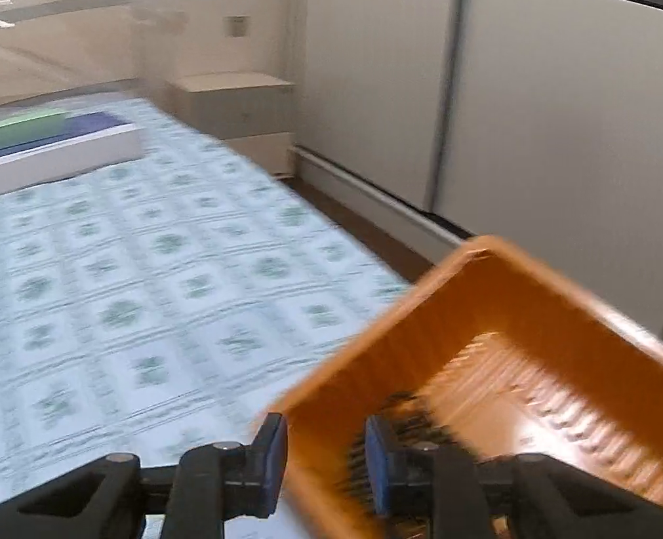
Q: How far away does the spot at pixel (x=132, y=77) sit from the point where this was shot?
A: 162.8 centimetres
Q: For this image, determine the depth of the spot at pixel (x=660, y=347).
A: 23.0 centimetres
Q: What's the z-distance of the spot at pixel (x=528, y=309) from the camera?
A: 31.4 centimetres
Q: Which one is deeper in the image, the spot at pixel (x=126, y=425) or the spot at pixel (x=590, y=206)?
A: The spot at pixel (x=590, y=206)
